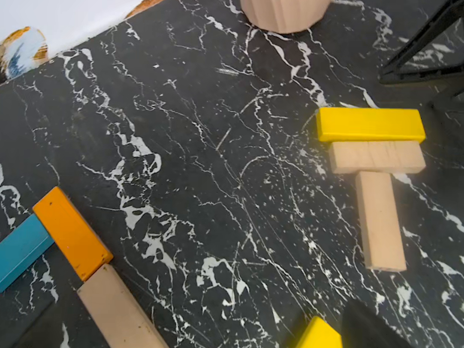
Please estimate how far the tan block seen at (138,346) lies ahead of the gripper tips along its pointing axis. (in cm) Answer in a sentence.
For the fingertips to be even with the tan block seen at (138,346), the arm must advance 6.7 cm.
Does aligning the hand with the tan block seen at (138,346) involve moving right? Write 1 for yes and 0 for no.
0
